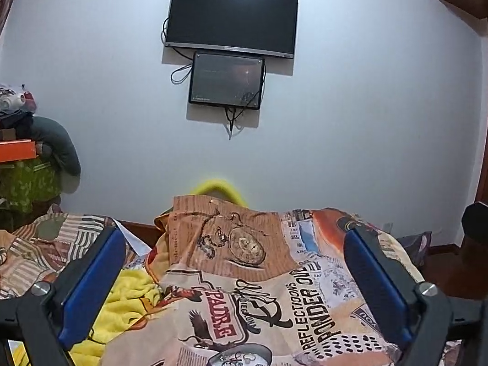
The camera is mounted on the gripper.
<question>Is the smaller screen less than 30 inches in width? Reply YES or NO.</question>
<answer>YES</answer>
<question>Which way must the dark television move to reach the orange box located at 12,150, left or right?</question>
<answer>left</answer>
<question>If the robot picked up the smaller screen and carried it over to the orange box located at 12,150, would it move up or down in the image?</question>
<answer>down</answer>
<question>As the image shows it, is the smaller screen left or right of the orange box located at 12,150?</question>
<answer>right</answer>
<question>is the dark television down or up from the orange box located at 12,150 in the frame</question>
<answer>up</answer>
